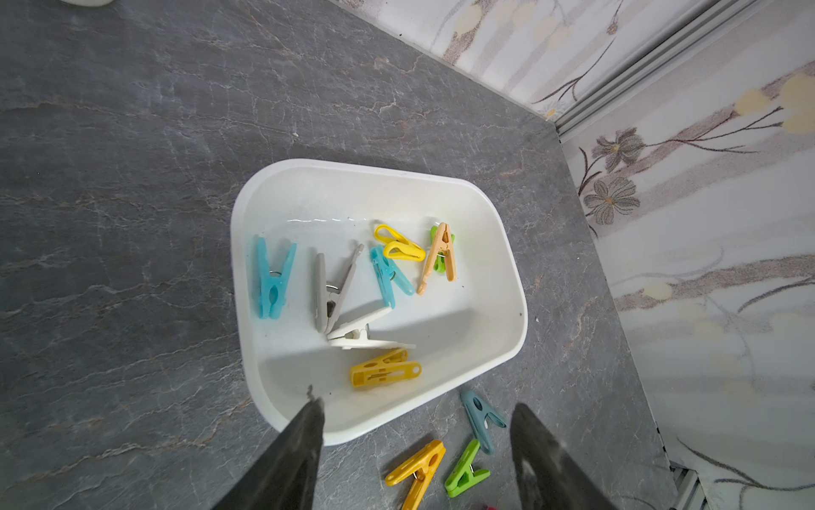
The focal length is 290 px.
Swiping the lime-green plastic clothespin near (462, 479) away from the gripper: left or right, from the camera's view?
right
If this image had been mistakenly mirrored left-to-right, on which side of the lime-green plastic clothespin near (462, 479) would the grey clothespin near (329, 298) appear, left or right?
right
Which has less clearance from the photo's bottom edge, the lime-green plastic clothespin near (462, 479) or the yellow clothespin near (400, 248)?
the lime-green plastic clothespin
